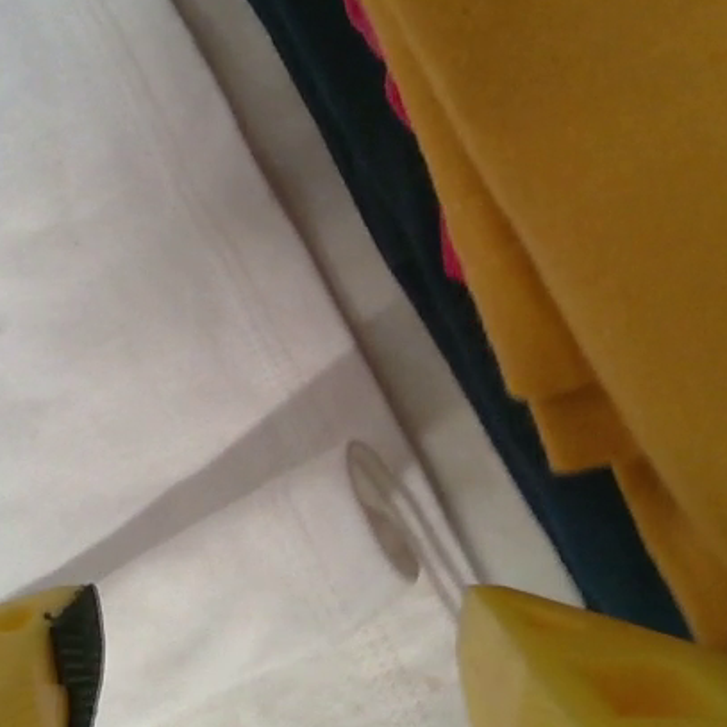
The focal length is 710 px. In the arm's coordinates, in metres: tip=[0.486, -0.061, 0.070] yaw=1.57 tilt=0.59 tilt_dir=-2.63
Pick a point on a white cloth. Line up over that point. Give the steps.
White cloth: pixel (22, 325)
Where the gripper would land: (361, 538)
Error right in the image ≈ -0.082 m
Error up in the image ≈ 0.047 m
Image right, in the arm's axes = (cos(yaw), sin(yaw)) = (cos(1.57), sin(1.57)) = (0.001, 1.000)
Image up, in the arm's axes = (-sin(yaw), cos(yaw)) = (-1.000, 0.001)
Move = error right × image right + error up × image up = -0.082 × (0.001, 1.000) + 0.047 × (-1.000, 0.001) = (-0.047, -0.082) m
Goal = tip + move = (0.486, -0.061) + (-0.047, -0.082) = (0.439, -0.143) m
Distance to move = √((-0.047)² + (-0.082)²) = 0.095 m
Lined up before the move (within 0.02 m)? 0.095 ≥ 0.02, so no
